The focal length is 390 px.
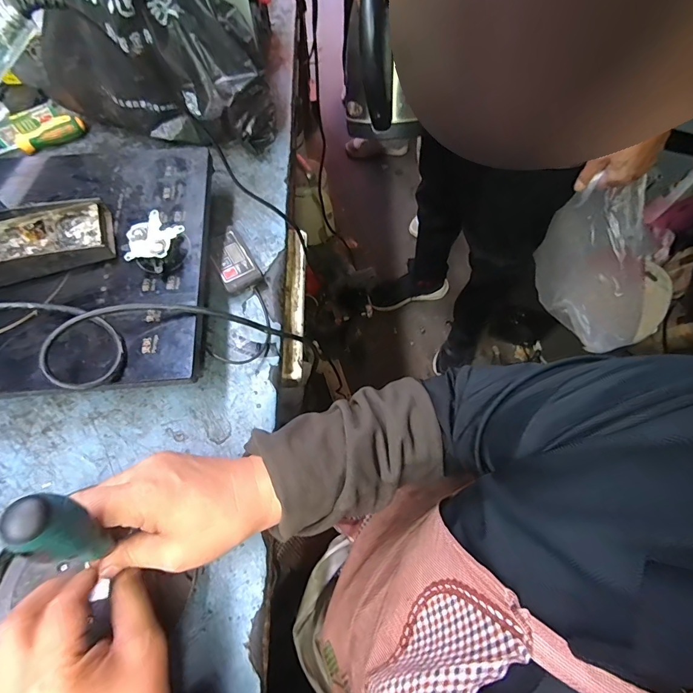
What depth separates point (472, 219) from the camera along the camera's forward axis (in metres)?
0.821

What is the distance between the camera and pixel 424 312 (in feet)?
4.474

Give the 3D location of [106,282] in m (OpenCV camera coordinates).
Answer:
(-0.250, -0.066, 0.406)

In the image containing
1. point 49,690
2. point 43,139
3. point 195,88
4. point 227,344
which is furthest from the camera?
point 43,139

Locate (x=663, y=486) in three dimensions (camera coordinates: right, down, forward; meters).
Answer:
(0.139, 0.062, 0.172)

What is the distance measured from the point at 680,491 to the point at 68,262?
1.669 feet

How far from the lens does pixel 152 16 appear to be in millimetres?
443

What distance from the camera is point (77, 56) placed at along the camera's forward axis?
1.569ft

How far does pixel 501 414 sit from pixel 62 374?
391mm

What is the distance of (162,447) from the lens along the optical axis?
1.321 feet

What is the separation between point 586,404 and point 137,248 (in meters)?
0.410

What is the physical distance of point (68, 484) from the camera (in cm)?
38.7

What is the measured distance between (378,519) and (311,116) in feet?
5.641

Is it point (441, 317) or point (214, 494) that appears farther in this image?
point (441, 317)

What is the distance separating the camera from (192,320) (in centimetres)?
39.0

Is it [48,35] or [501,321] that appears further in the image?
[501,321]

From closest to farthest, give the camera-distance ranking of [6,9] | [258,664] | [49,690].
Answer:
[49,690] → [6,9] → [258,664]

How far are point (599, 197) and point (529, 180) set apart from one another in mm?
112

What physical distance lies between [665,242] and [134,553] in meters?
1.567

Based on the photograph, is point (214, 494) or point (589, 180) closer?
point (214, 494)

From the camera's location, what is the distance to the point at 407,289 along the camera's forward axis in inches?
53.98

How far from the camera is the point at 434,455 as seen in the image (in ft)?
1.156

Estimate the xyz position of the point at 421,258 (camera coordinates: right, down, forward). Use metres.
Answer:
(0.226, -0.266, 1.179)
